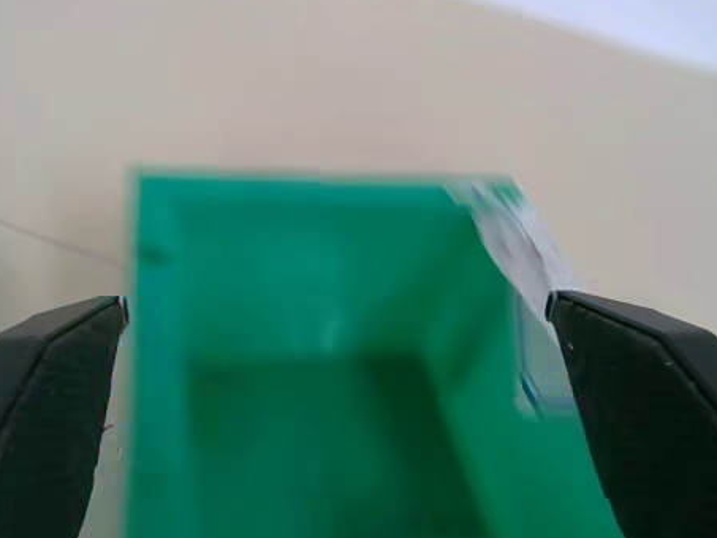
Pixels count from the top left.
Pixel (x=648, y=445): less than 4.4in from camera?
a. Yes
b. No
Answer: a
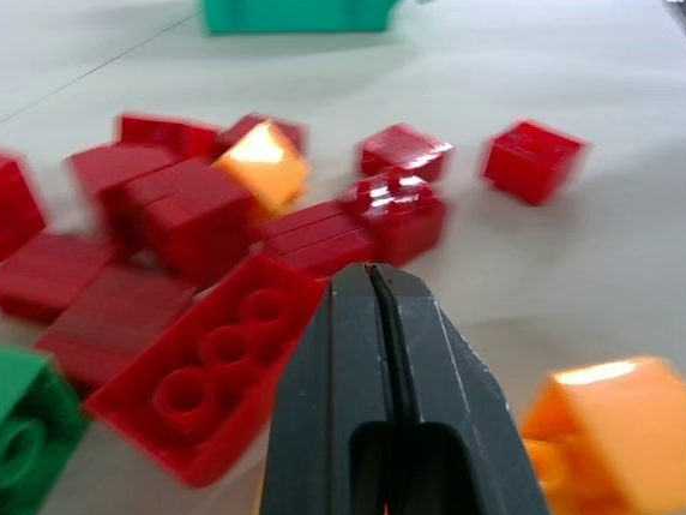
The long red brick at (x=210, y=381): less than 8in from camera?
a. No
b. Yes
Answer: b
